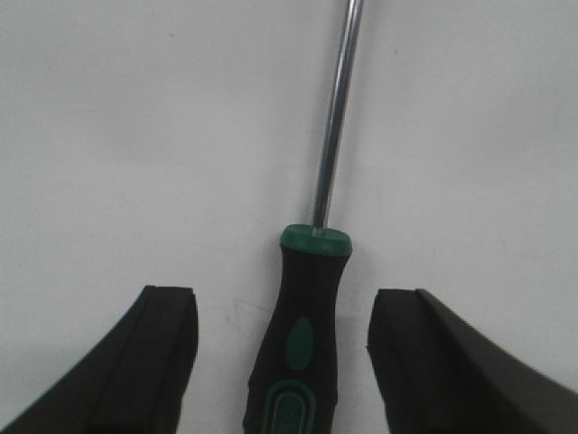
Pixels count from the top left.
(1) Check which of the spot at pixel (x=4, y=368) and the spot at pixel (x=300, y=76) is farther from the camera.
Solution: Probably the spot at pixel (x=4, y=368).
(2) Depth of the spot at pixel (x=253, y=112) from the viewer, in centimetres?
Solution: Approximately 16.5 cm.
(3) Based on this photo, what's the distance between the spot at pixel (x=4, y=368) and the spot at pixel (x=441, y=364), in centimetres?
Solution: Just about 18.1 cm.
